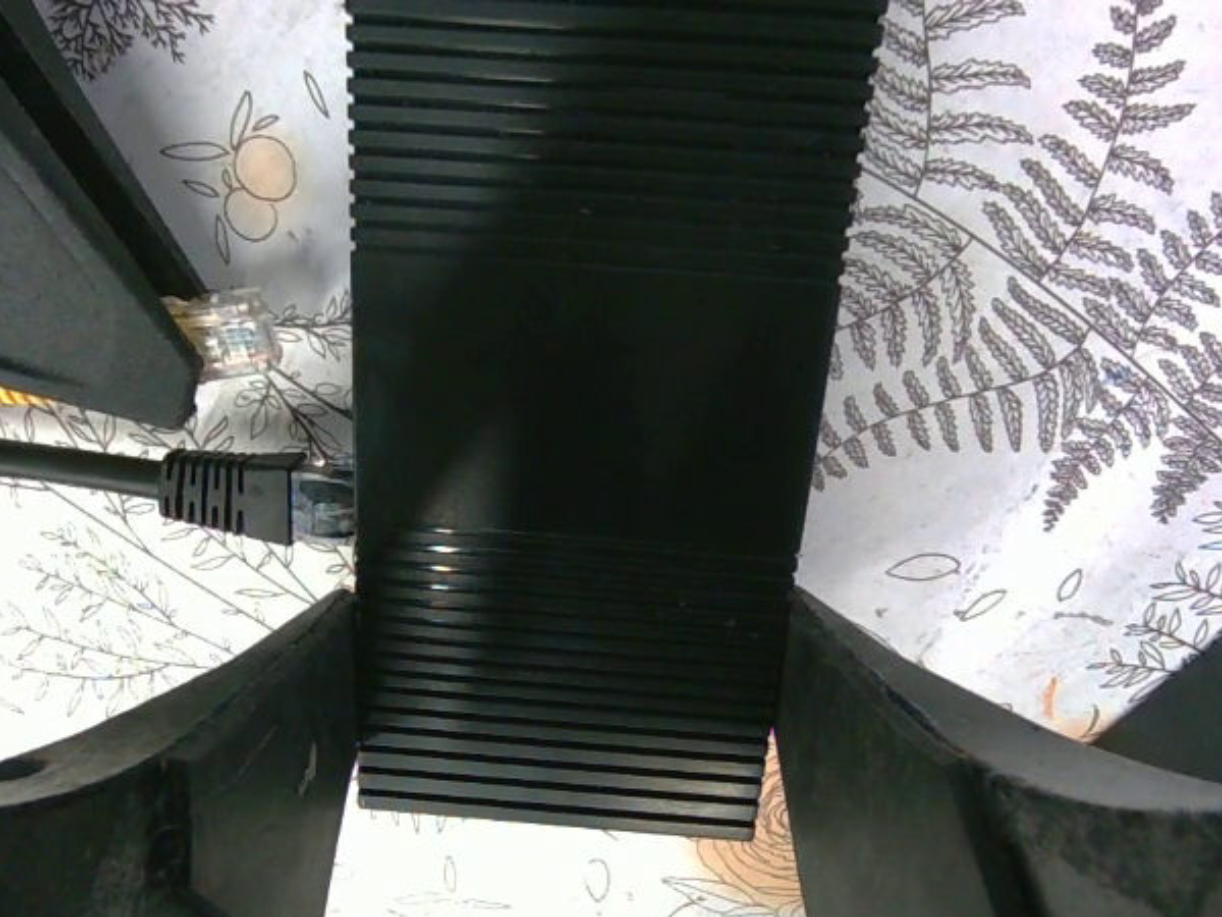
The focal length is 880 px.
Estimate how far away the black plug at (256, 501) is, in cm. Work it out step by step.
Actual size ~ 1.3 cm
Edges: (256, 538), (258, 454)
Size in pixels = sqrt((258 - 256)**2 + (538 - 454)**2) = 84 px
Distance = focal length * actual size / size in pixels = 880 * 1.3 / 84 = 13.6 cm
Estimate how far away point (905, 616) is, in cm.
15.8
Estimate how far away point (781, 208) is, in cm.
11.3
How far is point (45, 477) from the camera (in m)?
0.144
